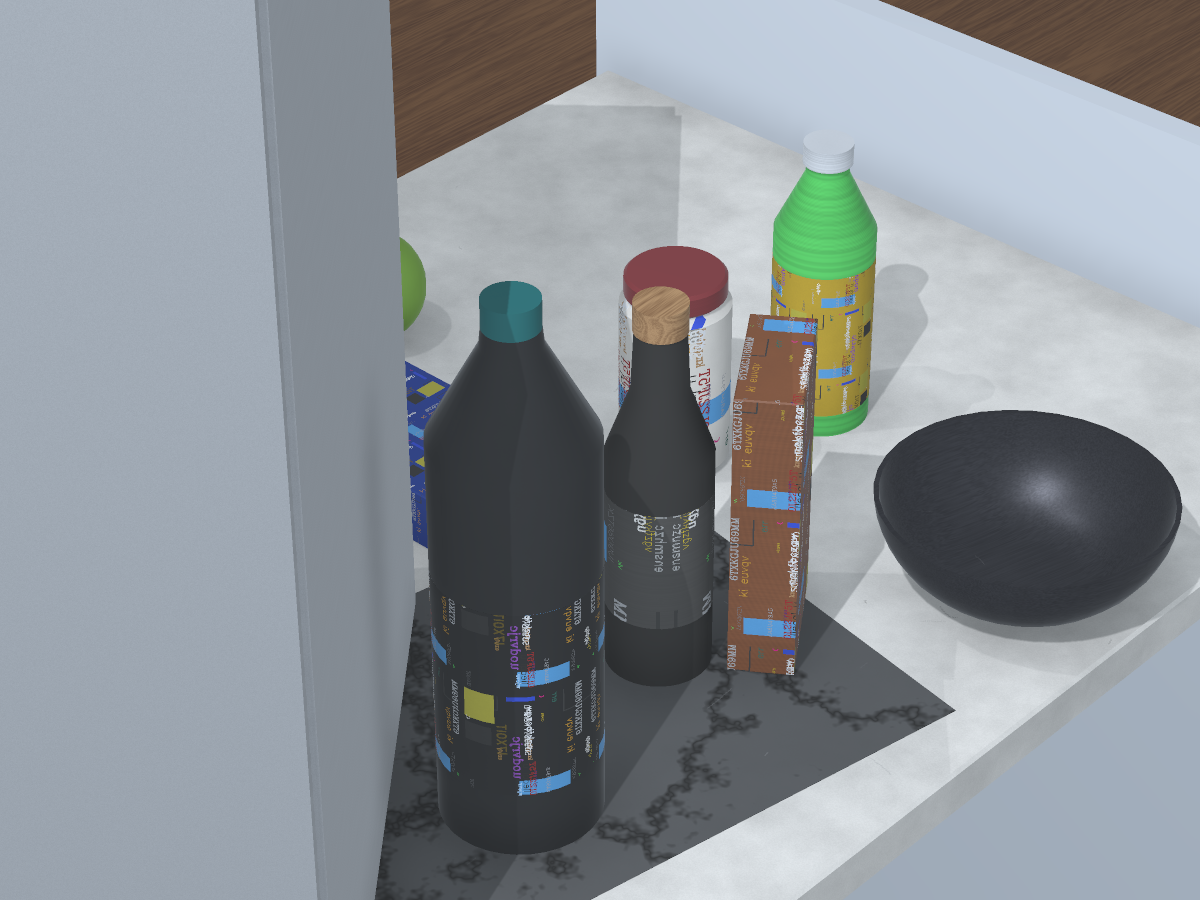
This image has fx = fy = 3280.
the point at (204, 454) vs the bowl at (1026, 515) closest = the point at (204, 454)
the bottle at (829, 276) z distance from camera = 1.94 m
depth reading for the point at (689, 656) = 1.80 m
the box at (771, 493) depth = 1.74 m
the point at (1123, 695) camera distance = 2.30 m
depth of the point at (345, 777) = 1.52 m
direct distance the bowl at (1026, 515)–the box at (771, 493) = 0.24 m
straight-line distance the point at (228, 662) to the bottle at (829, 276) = 0.67 m
